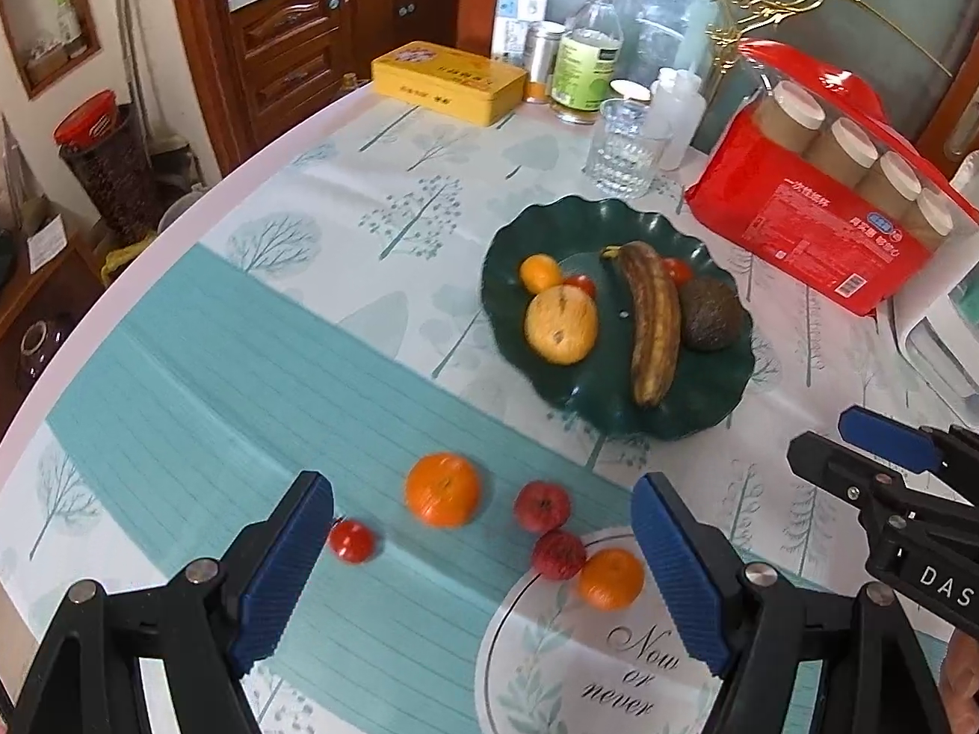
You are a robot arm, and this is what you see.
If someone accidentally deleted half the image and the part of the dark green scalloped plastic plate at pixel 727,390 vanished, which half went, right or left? Right.
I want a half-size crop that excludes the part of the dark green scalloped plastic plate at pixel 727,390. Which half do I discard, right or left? Right.
